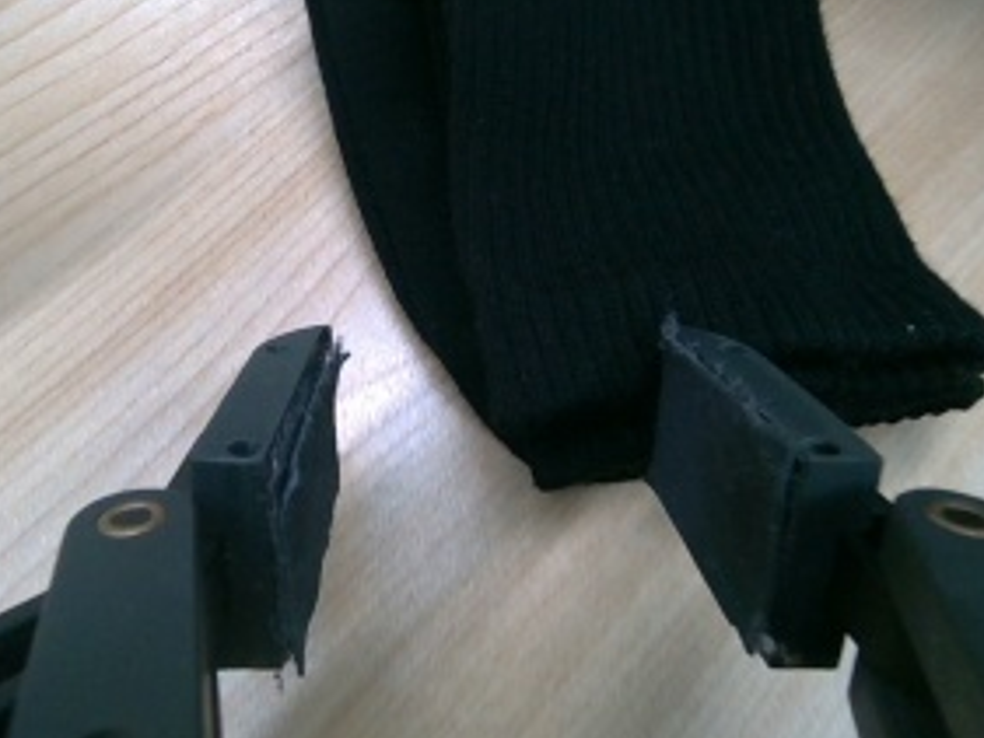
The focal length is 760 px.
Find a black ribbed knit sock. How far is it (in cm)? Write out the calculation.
Pixel: (649, 190)
Opposite edges: (367, 219), (847, 120)
Size in the image = sqrt((847 - 367)^2 + (219 - 120)^2) = 490 px
Real size ≈ 8.4 cm
Distance = focal length * real size / size in the image = 760 * 8.4 / 490 = 13.0 cm
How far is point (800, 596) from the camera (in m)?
0.072
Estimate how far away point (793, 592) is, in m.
0.072
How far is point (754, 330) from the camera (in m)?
0.106
